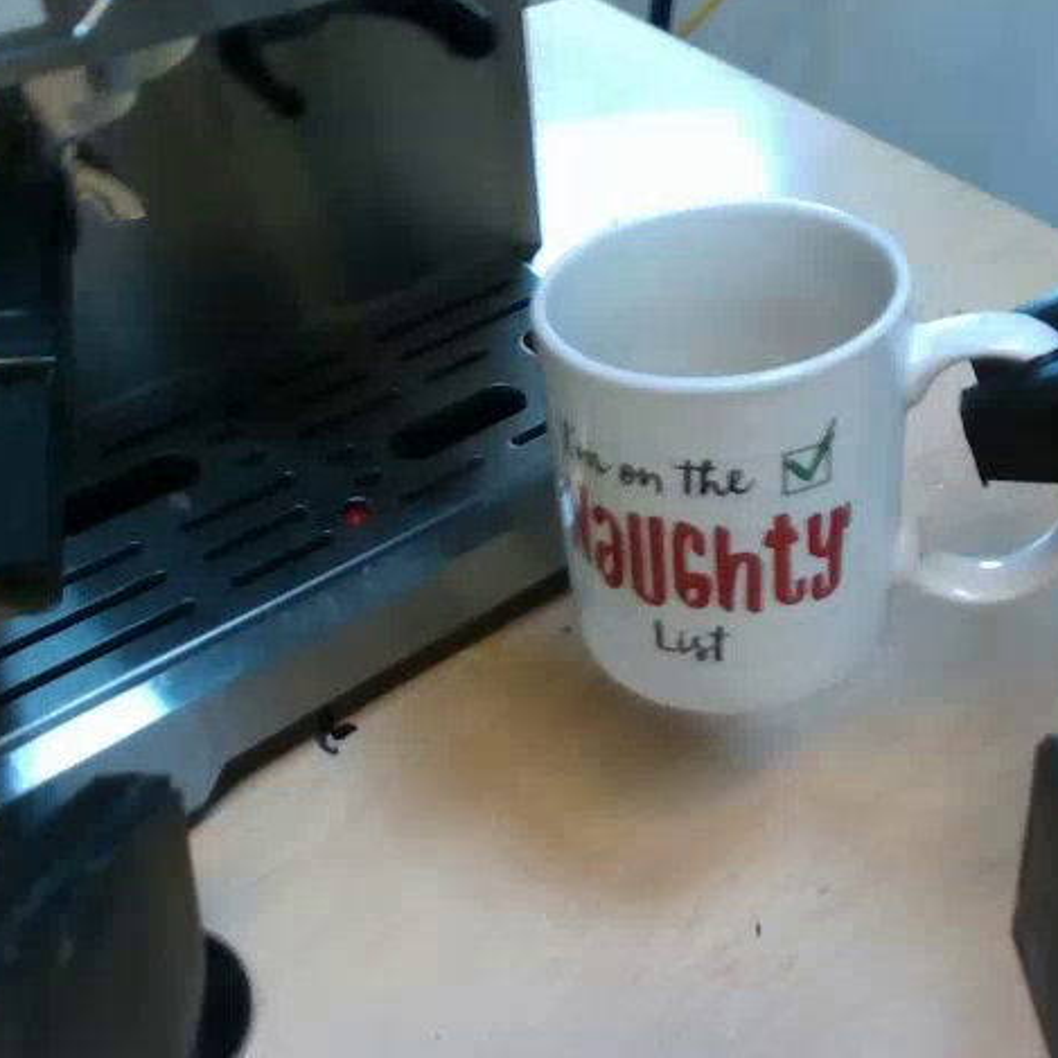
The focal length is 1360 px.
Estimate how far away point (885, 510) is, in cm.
29.9
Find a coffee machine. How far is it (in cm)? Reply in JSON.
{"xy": [188, 454], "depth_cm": 45.0}
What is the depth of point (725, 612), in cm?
30.1
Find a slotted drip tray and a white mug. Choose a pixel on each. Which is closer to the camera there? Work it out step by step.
Slotted drip tray: pixel (217, 506), depth ≈ 43.3 cm
White mug: pixel (774, 413), depth ≈ 26.5 cm
Comparison: 26.5 < 43.3
Answer: white mug
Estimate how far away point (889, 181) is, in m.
0.73
